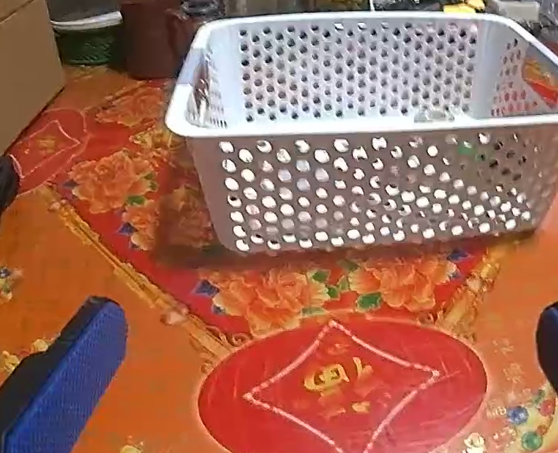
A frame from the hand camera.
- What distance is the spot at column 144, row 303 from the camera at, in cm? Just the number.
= 35.1
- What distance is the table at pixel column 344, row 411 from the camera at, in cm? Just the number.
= 28.1
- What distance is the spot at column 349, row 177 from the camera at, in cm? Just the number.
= 30.3
